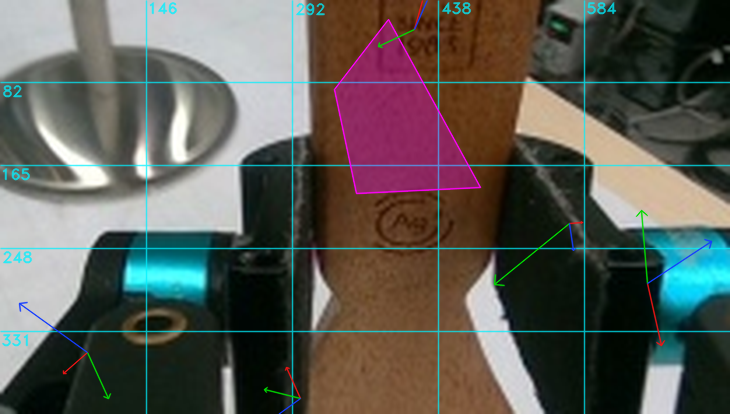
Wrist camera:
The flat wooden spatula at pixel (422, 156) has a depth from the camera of 3.6 inches.
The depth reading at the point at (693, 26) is 60.2 inches.
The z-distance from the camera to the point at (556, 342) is 3.3 inches.
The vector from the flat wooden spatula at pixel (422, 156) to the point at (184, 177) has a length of 12.3 inches.
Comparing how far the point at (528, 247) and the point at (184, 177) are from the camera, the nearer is the point at (528, 247).
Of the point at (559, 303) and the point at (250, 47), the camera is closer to the point at (559, 303).
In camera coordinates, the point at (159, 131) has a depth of 16.0 inches.
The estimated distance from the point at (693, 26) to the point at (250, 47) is 50.8 inches.
